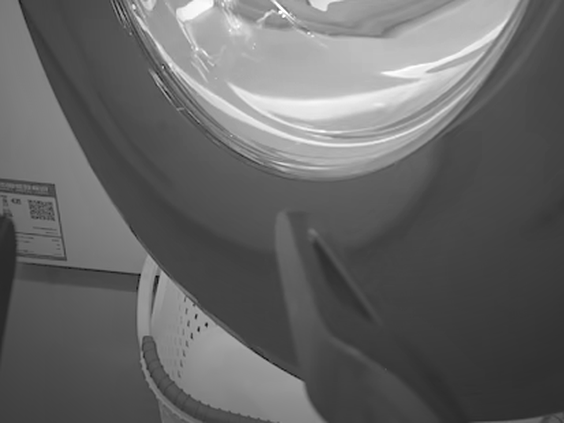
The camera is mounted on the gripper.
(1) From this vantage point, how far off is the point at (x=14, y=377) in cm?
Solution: 56.1 cm
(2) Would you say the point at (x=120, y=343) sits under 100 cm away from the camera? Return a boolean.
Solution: true
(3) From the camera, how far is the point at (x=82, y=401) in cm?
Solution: 56.5 cm
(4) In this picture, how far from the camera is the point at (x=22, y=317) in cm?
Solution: 60.8 cm
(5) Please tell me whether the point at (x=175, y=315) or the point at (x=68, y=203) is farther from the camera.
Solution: the point at (x=68, y=203)
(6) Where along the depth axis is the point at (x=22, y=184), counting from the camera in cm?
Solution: 61.8 cm
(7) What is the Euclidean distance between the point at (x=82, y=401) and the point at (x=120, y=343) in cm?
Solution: 6.8 cm
